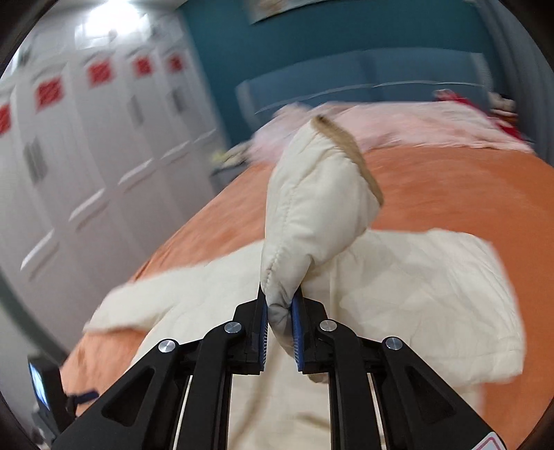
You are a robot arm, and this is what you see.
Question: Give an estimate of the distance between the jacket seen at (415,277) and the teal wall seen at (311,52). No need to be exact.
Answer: 161 cm

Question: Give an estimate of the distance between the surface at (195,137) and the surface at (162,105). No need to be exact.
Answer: 41 cm

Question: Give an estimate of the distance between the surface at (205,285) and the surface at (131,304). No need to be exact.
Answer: 20 cm

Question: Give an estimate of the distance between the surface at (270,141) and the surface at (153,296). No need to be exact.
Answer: 105 cm

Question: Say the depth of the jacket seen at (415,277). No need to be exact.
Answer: 21 cm

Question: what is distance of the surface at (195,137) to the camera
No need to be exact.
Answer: 154 cm

